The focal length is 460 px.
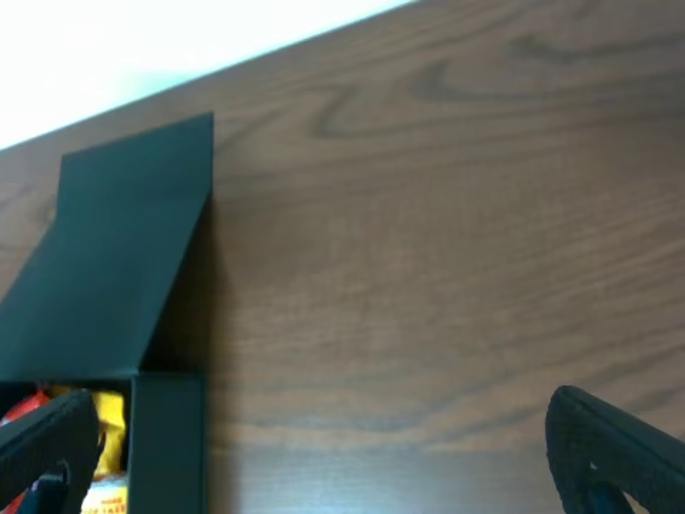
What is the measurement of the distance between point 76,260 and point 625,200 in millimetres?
448

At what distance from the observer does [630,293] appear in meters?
0.295

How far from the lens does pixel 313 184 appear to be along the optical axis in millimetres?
386

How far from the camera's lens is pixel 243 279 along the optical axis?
1.275ft

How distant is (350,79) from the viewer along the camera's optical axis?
0.396m

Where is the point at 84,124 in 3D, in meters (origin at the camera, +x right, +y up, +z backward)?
(-0.290, 0.148, -0.501)

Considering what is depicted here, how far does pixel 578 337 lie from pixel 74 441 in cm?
29.3

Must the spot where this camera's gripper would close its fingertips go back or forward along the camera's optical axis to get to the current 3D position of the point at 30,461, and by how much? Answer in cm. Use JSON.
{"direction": "back", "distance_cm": 2.2}

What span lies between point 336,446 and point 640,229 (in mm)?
248

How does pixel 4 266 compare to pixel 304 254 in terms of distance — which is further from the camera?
pixel 4 266

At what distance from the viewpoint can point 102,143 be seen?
19.08 inches

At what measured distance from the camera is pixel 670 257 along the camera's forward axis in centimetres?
29.2

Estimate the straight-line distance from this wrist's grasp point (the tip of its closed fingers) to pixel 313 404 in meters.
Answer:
0.262

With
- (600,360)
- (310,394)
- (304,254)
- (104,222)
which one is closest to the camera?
(600,360)

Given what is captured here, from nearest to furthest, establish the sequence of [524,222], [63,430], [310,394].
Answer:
[63,430] → [524,222] → [310,394]

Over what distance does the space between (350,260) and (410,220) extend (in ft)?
0.179

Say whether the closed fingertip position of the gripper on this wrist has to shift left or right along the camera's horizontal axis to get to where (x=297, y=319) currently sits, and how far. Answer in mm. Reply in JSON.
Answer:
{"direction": "left", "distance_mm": 30}

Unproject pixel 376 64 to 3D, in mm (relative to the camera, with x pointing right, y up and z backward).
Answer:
(28, 162, -391)

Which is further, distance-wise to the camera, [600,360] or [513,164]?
[513,164]

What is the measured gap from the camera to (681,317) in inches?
11.17

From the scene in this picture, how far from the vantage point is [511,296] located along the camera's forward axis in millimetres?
317

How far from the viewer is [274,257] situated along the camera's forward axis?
383mm

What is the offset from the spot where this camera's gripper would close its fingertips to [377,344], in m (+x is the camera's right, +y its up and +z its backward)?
(0.031, -0.029, -0.245)

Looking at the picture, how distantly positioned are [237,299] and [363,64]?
0.226 meters

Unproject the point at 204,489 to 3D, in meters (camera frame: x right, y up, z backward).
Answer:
(-0.109, -0.183, -0.359)

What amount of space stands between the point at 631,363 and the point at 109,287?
0.382 meters

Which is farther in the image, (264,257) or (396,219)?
(264,257)
